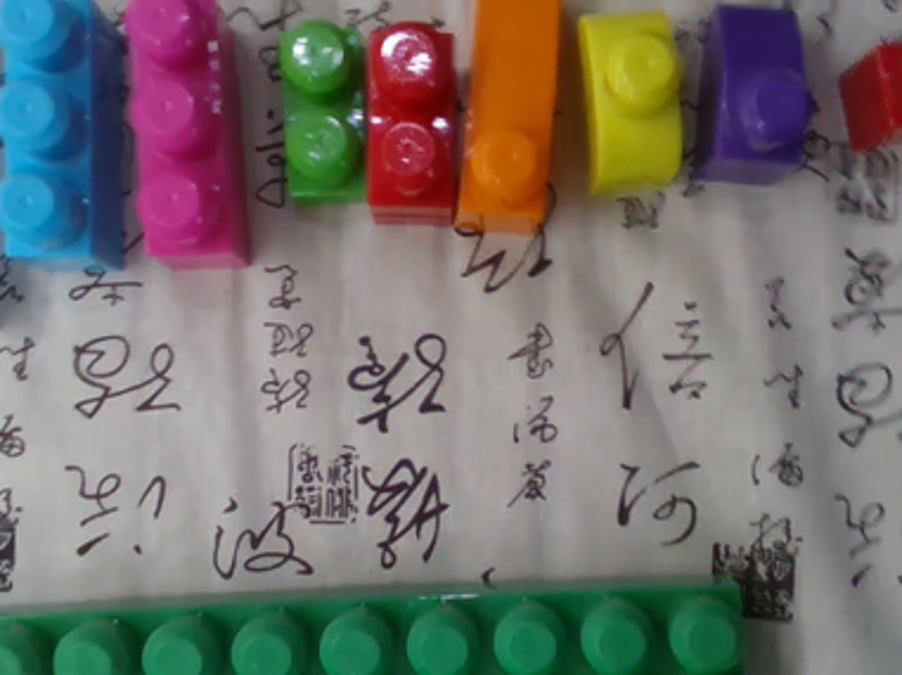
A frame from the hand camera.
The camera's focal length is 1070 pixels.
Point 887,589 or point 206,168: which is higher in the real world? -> Point 206,168.
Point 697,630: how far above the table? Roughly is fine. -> About 4 centimetres.
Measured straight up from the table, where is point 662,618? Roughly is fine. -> About 3 centimetres.
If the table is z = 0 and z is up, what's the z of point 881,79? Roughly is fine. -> About 3 centimetres.
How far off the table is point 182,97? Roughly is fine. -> About 6 centimetres.
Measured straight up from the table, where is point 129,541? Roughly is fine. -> About 0 centimetres.
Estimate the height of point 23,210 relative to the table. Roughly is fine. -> About 6 centimetres.
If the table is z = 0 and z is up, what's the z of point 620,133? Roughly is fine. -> About 4 centimetres.
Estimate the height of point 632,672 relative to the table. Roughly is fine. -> About 4 centimetres.
